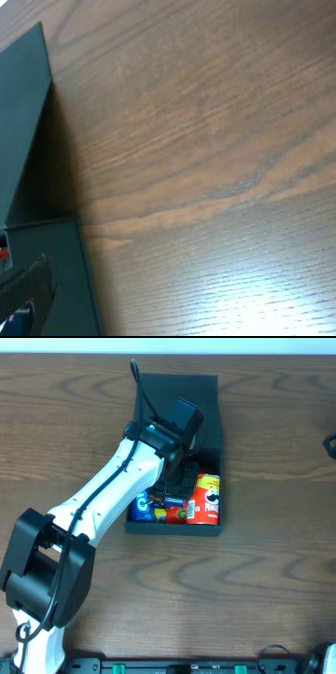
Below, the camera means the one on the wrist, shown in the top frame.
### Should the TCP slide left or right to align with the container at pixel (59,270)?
Left

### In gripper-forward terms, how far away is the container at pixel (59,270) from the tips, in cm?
About 15.3 centimetres

